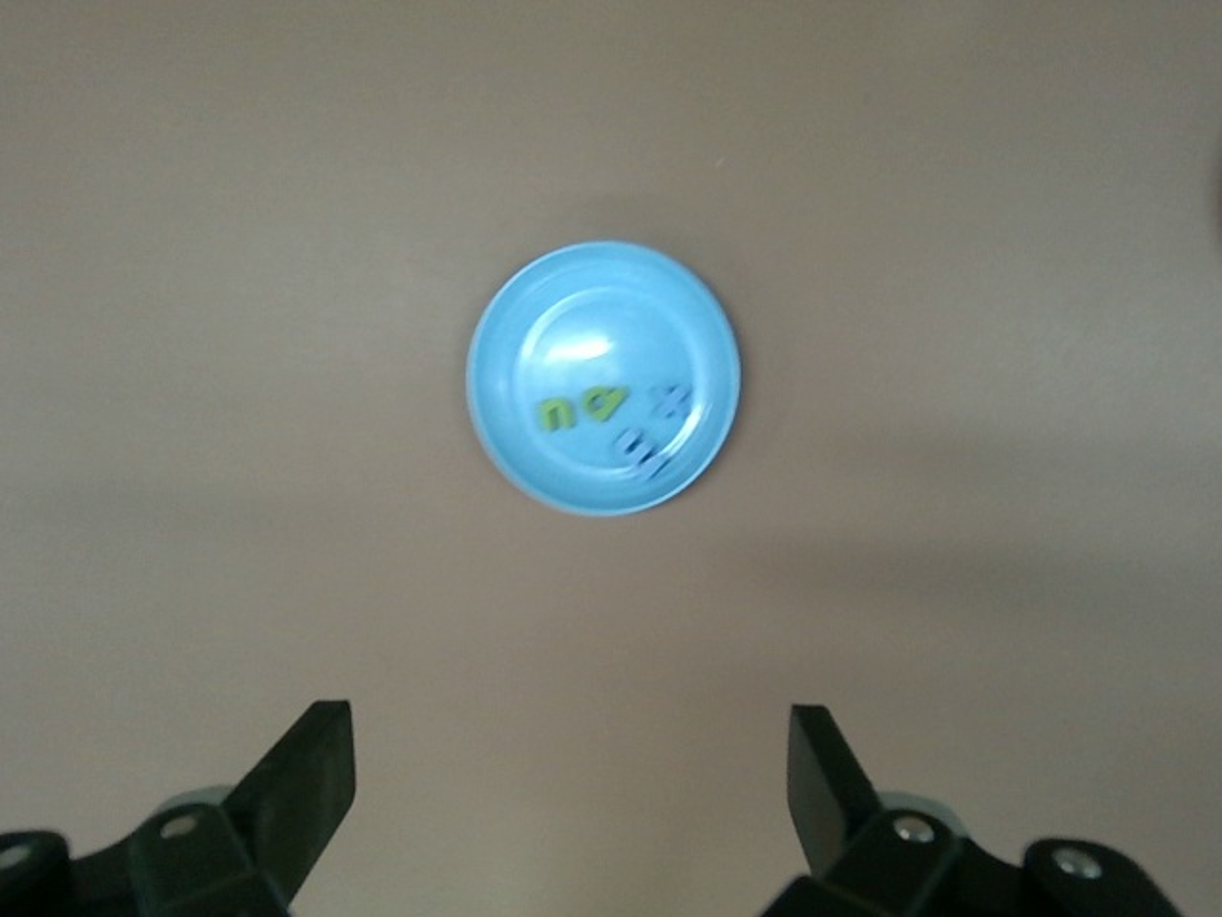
0.1 m wide hole, the blue plate near (604,354) pass or not
Return a boolean.
false
depth from camera for the blue plate near (604,354)
Use m. Tell me briefly.
Approximately 0.562 m.
